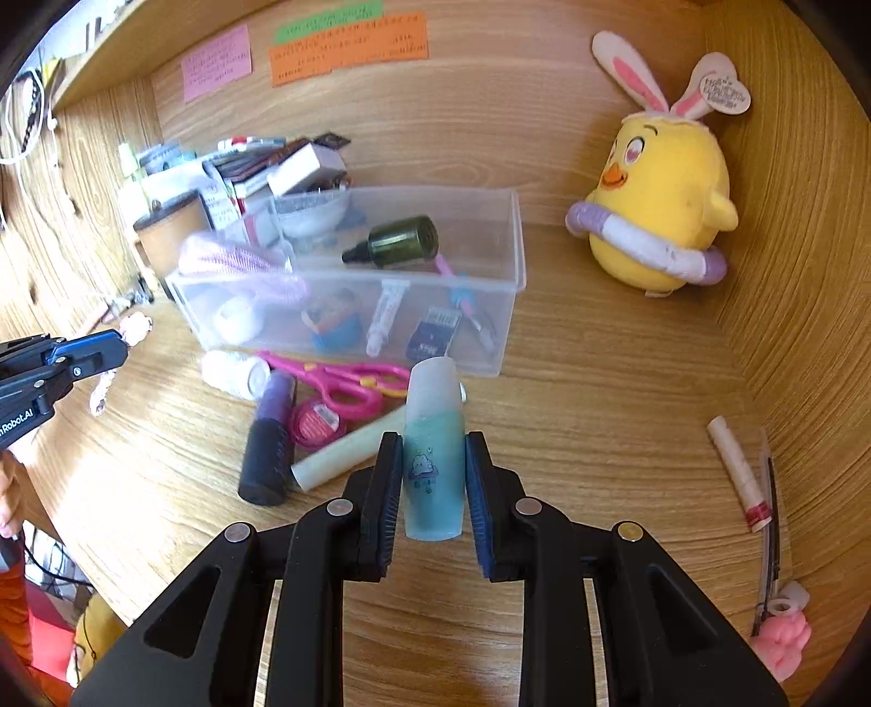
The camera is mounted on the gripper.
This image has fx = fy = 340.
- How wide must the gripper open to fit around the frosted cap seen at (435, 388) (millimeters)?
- 21 millimeters.
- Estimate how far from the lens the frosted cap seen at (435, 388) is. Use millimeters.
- 132 millimeters.
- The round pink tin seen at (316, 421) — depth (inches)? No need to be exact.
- 7 inches.
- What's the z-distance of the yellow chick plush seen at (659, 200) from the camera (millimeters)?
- 193 millimeters.
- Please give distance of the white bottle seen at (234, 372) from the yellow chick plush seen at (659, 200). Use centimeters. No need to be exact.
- 33 centimeters.
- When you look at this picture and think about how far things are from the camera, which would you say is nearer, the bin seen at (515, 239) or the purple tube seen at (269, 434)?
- The purple tube.
